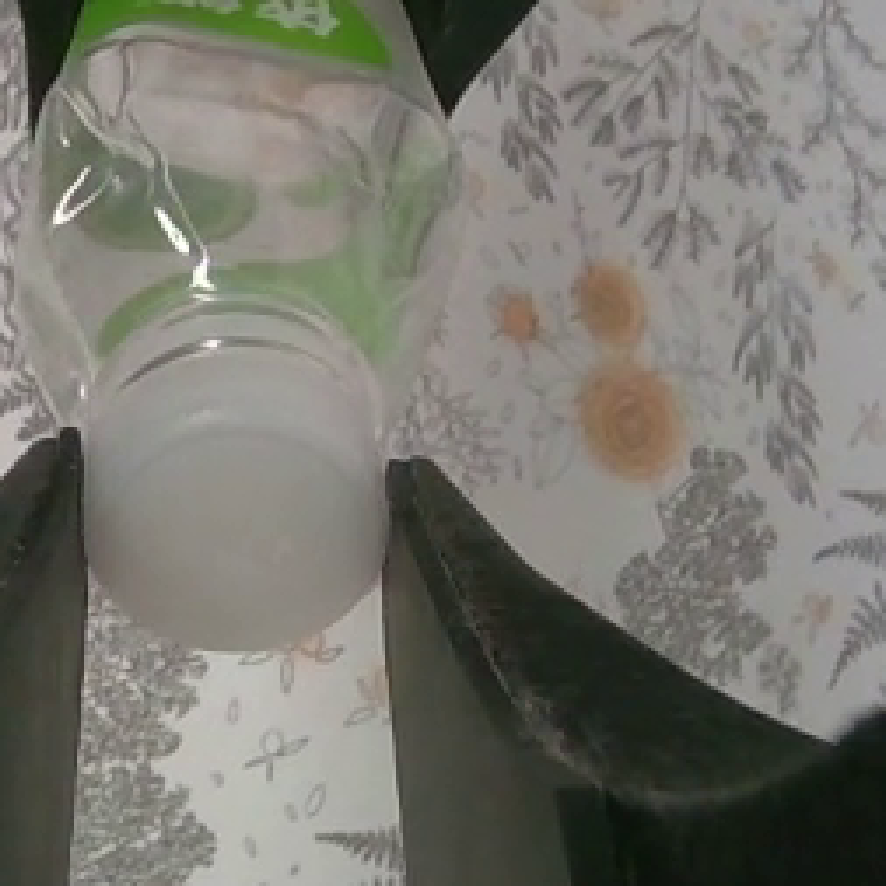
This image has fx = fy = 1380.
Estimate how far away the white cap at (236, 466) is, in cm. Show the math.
Actual span ≈ 3.1 cm
Edges: (236, 344), (236, 649)
Span in the image = 649 − 344 = 305 px
Depth = focal length × actual span / span in the image = 1380 × 3.1 / 305 = 14.0 cm
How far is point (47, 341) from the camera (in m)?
0.180
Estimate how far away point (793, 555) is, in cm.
48.1
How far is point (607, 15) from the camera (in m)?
0.523
